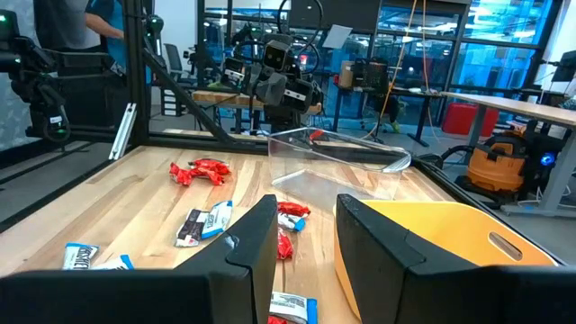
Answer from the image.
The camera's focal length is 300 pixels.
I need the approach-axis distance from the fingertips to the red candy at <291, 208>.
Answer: 31.3 cm.
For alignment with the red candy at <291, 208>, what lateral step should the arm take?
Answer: 0.4 cm to the left.
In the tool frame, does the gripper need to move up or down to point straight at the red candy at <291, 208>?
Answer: Down.
